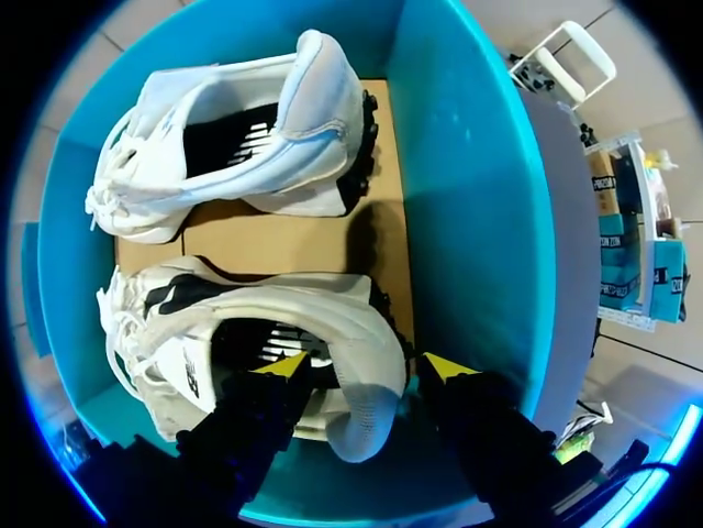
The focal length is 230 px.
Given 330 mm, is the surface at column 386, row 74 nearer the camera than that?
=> yes
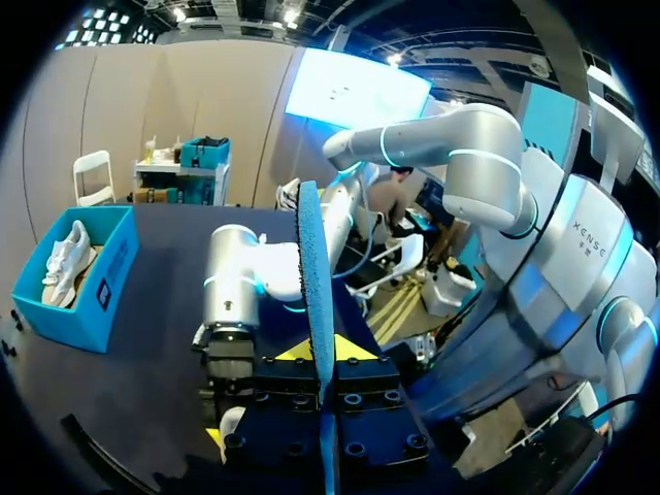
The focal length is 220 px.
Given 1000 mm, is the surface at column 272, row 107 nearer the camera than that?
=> no
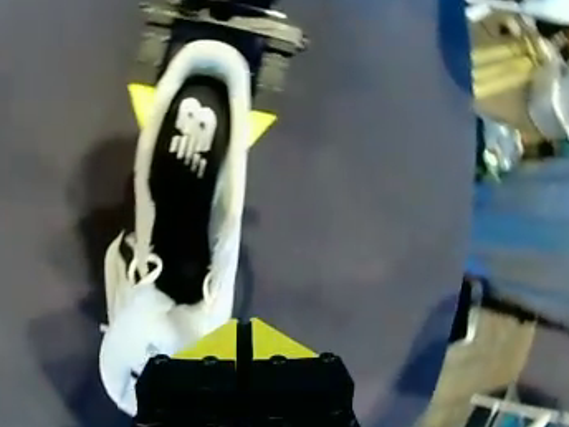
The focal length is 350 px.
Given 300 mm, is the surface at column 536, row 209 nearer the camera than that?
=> no
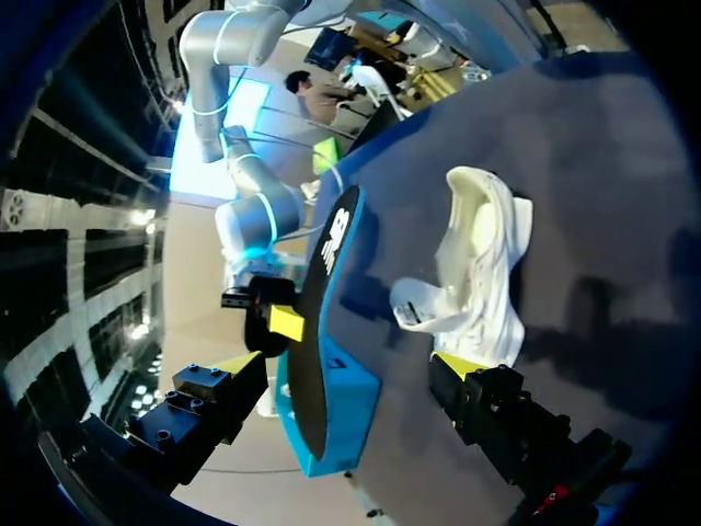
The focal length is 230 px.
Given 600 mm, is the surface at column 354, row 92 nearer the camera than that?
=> no
